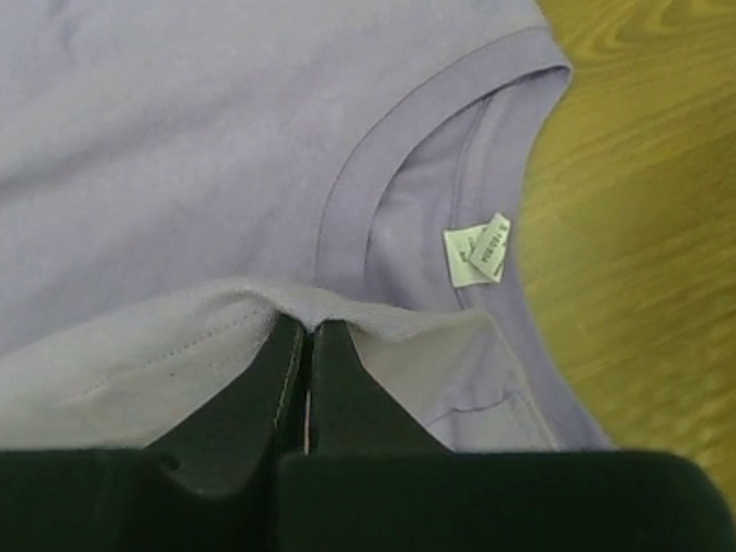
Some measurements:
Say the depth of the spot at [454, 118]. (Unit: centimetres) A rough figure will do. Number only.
31
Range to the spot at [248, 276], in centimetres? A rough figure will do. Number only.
30
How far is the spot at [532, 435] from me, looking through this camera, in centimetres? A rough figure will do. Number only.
30
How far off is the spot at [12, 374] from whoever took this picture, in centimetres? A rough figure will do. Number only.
29
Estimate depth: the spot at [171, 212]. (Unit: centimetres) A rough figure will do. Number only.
30
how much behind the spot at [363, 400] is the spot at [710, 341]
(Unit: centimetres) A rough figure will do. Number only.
21
